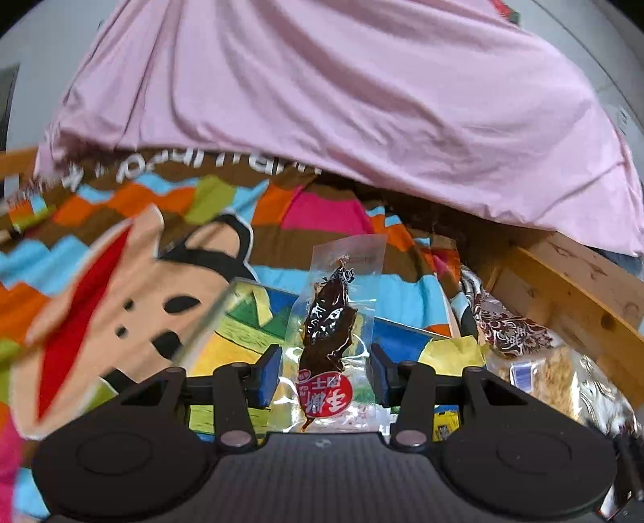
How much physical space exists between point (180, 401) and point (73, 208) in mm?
448

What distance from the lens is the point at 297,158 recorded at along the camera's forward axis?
504 millimetres

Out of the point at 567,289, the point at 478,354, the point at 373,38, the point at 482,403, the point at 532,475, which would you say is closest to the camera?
the point at 532,475

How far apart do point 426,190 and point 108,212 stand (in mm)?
528

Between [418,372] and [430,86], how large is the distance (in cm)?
55.7

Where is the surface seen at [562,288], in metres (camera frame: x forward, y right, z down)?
(0.412, 0.431, 0.017)

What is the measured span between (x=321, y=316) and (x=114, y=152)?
695 millimetres

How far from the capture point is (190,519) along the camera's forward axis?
0.034 metres

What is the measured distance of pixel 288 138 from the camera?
0.507m

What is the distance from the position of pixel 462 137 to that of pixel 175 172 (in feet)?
1.670

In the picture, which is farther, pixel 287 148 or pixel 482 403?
pixel 287 148

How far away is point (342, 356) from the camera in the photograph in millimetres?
145

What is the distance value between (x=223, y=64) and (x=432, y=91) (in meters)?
0.449

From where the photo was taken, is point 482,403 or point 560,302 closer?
point 482,403

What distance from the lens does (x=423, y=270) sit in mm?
467

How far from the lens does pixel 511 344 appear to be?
1.301 feet

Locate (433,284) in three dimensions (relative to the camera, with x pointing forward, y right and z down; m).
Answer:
(0.452, 0.173, 0.008)

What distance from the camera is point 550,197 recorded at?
0.457m

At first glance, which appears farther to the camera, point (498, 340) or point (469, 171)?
point (469, 171)

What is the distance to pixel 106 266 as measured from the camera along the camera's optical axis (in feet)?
0.954

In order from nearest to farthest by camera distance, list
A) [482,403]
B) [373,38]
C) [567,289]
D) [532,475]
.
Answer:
[532,475] → [482,403] → [567,289] → [373,38]

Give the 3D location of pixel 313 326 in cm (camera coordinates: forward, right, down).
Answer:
(15.5, -0.6, 2.4)

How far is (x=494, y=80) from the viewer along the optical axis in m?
0.421
